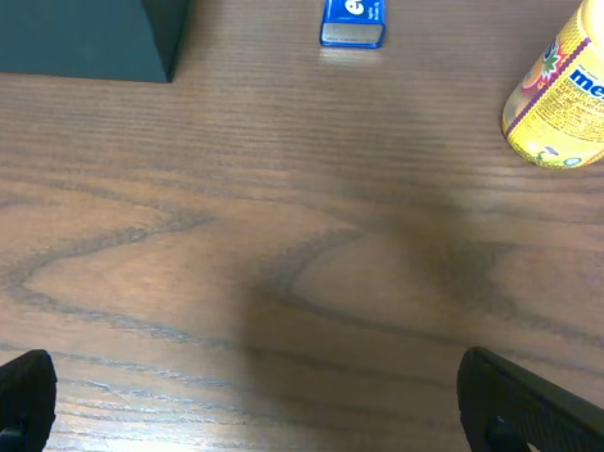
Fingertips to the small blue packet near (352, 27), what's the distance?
230 millimeters.
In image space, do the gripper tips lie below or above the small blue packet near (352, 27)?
Below.
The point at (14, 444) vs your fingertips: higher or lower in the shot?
Lower.
